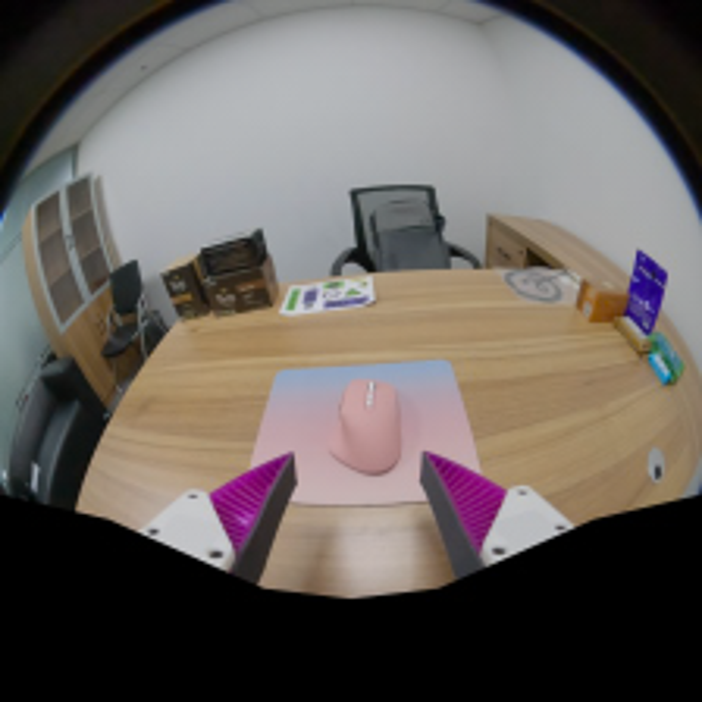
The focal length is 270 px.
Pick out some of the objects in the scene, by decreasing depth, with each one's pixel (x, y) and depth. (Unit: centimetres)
- black chair: [148, 330], 171.8 cm
- black chair: [399, 227], 110.8 cm
- wooden cabinet: [509, 246], 102.8 cm
- white green sticker sheet: [340, 293], 60.0 cm
- black cardboard box: [246, 289], 56.5 cm
- black cardboard box: [183, 286], 56.0 cm
- pink blue mouse pad: [299, 415], 34.5 cm
- pink computer mouse: [368, 434], 27.3 cm

